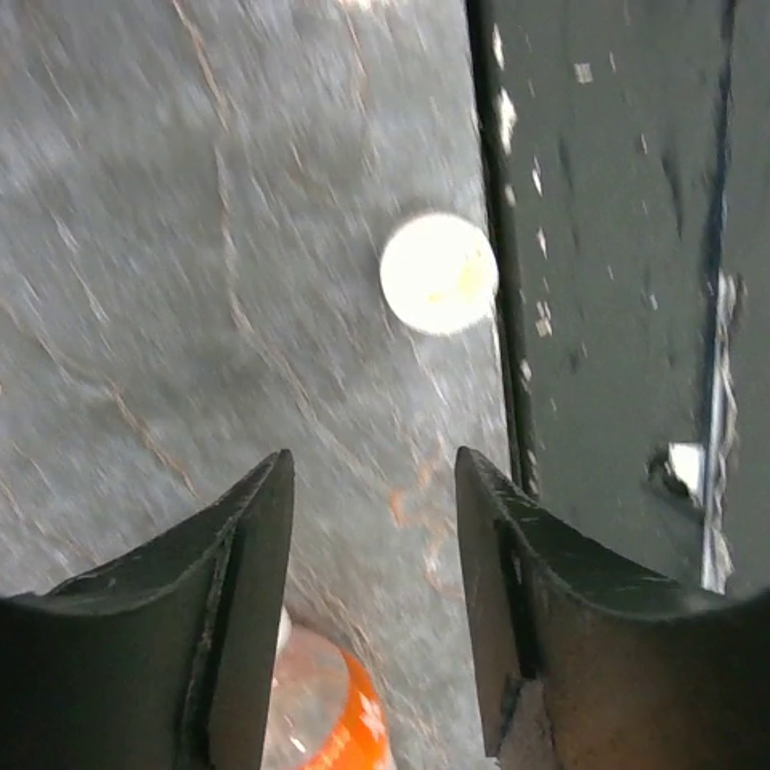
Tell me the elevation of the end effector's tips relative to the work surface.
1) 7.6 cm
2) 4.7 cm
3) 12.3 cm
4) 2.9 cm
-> 2
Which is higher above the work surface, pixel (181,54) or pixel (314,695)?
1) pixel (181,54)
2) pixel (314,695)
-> 2
